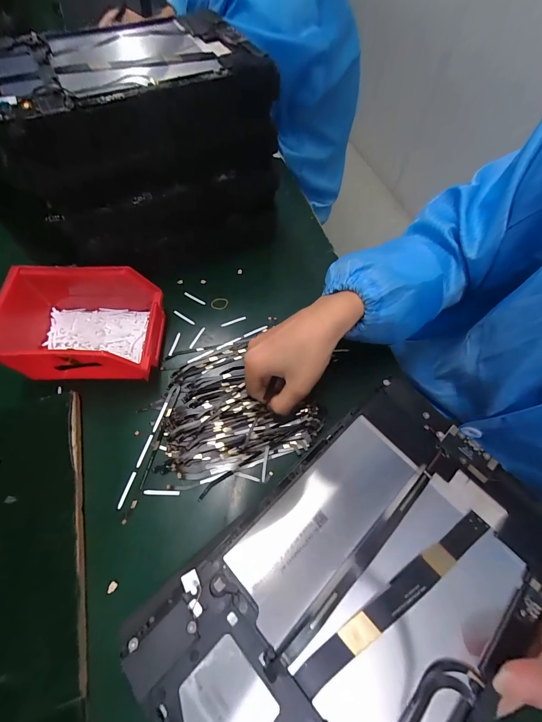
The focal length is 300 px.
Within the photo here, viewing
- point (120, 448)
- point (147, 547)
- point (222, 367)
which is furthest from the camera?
point (222, 367)

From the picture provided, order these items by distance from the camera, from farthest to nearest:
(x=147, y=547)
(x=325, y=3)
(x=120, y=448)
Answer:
(x=325, y=3)
(x=120, y=448)
(x=147, y=547)

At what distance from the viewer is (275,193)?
0.38 metres

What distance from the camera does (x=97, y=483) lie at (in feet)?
0.91

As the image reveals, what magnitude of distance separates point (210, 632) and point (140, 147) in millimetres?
365

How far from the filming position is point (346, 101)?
2.044 feet

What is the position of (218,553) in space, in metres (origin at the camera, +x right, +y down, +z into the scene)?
(-0.031, 0.113, 0.177)

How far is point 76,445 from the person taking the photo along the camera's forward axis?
286 mm

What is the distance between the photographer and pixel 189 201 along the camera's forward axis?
0.33 metres

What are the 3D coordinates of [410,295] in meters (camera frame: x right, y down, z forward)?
(0.125, -0.059, 0.270)

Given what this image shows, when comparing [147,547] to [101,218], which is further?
[101,218]

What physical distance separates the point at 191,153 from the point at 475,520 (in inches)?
15.39

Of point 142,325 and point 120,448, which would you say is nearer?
point 120,448

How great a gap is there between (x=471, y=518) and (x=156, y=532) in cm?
24.5

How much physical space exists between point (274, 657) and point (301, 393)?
0.563 ft

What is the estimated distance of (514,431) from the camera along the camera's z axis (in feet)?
0.92

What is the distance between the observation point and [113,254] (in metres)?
0.34

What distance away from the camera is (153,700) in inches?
5.75

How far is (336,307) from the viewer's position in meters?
0.28

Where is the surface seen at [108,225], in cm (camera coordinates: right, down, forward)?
(-17.1, -14.2, 31.7)

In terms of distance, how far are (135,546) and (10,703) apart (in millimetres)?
111

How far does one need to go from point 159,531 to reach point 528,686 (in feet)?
0.83
